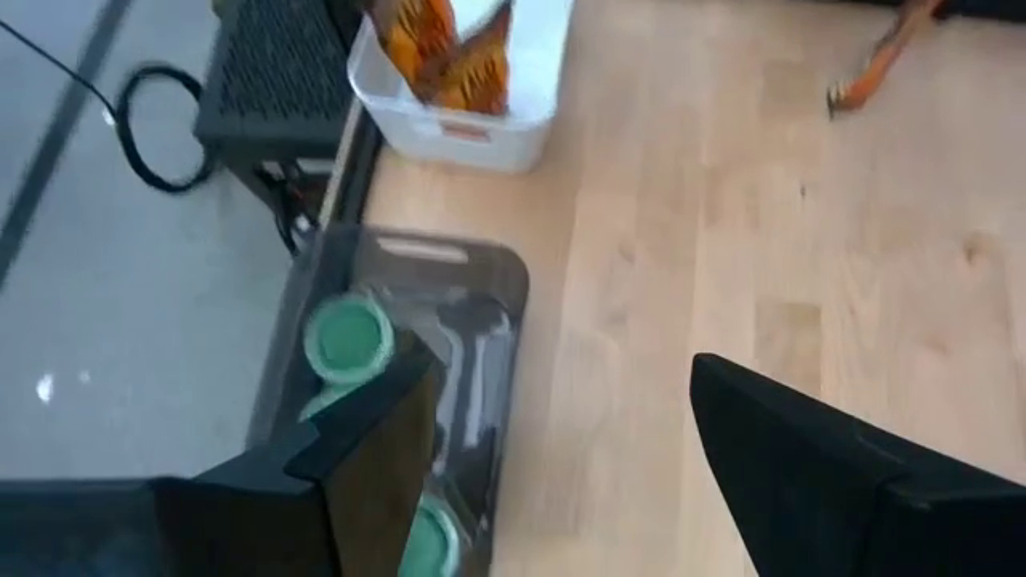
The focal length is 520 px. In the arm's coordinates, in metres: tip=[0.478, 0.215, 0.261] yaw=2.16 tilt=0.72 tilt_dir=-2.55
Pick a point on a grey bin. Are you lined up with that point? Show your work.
Grey bin: at (480, 274)
Where the gripper would land if lowered vertically: (536, 459)
Error right in the picture: about -0.036 m
Error up in the picture: about 0.113 m
Picture right, in the arm's axes = (cos(yaw), sin(yaw)) = (cos(2.16), sin(2.16)) = (-0.556, 0.831)
Picture up, in the arm's axes = (-sin(yaw), cos(yaw)) = (-0.831, -0.556)
Move = error right * picture right + error up * picture up = -0.036 * (-0.556, 0.831) + 0.113 * (-0.831, -0.556) = (-0.074, -0.093) m
Goal = tip + move = (0.478, 0.215) + (-0.074, -0.093) = (0.404, 0.122) m
Length of the move = sqrt((-0.074)^2 + (-0.093)^2) = 0.119 m
Lined up (within 0.02 m)? 0.119 >= 0.02, so no
